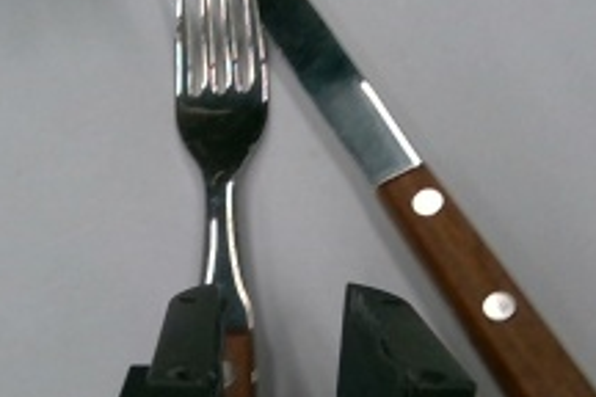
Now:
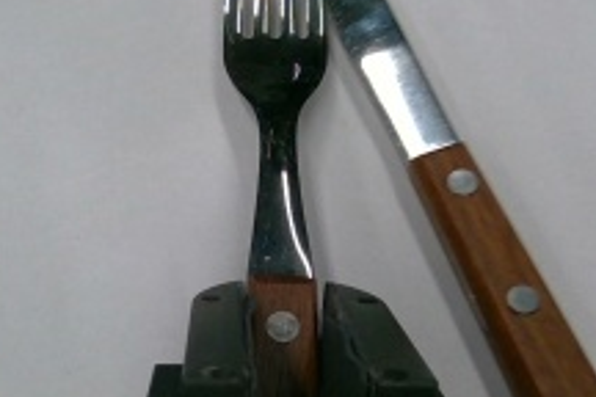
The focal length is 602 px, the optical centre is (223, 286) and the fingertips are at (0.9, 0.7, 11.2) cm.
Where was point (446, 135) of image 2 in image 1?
[407, 160]
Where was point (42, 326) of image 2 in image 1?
[50, 371]
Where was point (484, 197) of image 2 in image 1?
[450, 214]
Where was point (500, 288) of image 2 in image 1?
[476, 299]
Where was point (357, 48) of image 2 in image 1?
[315, 85]
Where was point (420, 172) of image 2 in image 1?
[386, 197]
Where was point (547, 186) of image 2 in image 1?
[518, 195]
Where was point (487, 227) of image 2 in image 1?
[456, 242]
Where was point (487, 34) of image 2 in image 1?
[442, 56]
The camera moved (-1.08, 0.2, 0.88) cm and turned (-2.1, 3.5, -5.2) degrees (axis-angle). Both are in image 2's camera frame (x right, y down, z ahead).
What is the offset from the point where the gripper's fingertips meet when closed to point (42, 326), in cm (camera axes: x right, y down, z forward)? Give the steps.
In image 1: (50, 371)
Lens distortion: small
With the camera's turn undone = (50, 371) rotated by (2.1, -3.5, 5.2) degrees = (4, 332)
Shift in x = 4 − 42 = -38 px
Pixels from centre = 4 − 223 = -219 px
Depth = (focal length × move right − pixels from centre × move ahead) ÷ shift = (602 × (-1.08) − (-219) × 0.88) ÷ (-38) = (-650.16 − (-192.72)) ÷ (-38) = -457.44 ÷ (-38) = 12.0 cm
Right of the camera = (x − centre x) × depth ÷ focal length = (42 − 223) × 12.0 ÷ 602 = -3.6 cm
Down from the camera = (y − centre y) × depth ÷ focal length = (326 − 286) × 12.0 ÷ 602 = 0.8 cm
Offset = (right, down, depth) − fingertips = (-3.6, 0.8, 12.0) − (0.9, 0.7, 11.2) = (-4.5, 0.1, 0.8) cm
Between the fingers? maybe
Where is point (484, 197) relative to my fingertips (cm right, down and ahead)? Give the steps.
In image 1: (450, 214)
Lens distortion: small
With the camera's turn undone = (450, 214) rotated by (2.1, -3.5, 5.2) degrees = (416, 212)
Shift in x = 416 − 484 = -68 px
Pixels from centre = 416 − 223 = 193 px
Depth = (focal length × move right − pixels from centre × move ahead) ÷ shift = (602 × (-1.08) − 193 × 0.88) ÷ (-68) = (-650.16 − 169.84) ÷ (-68) = -820 ÷ (-68) = 12.1 cm
Right of the camera = (x − centre x) × depth ÷ focal length = (484 − 223) × 12.1 ÷ 602 = 5.2 cm
Down from the camera = (y − centre y) × depth ÷ focal length = (197 − 286) × 12.1 ÷ 602 = -1.8 cm
Offset = (right, down, depth) − fingertips = (5.2, -1.8, 12.1) − (0.9, 0.7, 11.2) = (4.3, -2.5, 0.9) cm
Between the fingers? no
